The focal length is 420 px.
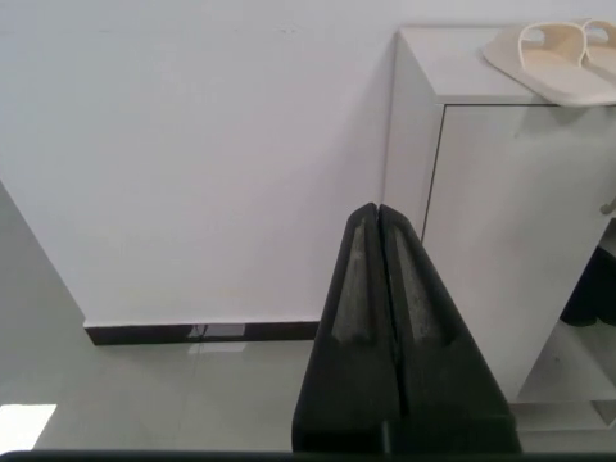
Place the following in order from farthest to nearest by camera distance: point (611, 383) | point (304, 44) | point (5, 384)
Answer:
point (5, 384) > point (611, 383) > point (304, 44)

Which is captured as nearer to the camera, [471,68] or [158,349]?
[471,68]

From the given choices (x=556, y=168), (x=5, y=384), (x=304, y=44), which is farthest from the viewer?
(x=5, y=384)

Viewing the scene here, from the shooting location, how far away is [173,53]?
2.070 ft

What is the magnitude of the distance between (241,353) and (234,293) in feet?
0.557

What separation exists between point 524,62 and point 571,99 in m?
0.088

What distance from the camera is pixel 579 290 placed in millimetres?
686

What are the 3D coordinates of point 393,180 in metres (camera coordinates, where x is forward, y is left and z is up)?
(0.670, -0.139, 0.082)

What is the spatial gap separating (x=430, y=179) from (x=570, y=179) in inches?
6.69

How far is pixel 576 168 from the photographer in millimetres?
460

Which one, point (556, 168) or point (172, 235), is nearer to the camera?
point (556, 168)

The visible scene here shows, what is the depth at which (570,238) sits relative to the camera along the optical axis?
0.524 metres

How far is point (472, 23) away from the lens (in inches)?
23.65

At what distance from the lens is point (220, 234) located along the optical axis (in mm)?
845

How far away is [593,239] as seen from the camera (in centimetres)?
52.2

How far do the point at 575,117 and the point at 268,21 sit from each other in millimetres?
424

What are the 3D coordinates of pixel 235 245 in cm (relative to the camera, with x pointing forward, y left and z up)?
(86.3, 14.5, -3.0)

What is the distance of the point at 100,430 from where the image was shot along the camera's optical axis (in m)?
0.901

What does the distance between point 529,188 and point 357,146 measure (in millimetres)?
317

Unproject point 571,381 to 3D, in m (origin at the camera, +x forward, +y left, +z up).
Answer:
(0.790, -0.532, -0.305)

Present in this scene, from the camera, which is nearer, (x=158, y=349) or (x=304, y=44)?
(x=304, y=44)

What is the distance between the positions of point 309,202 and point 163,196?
0.877 ft

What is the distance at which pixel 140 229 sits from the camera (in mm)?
836
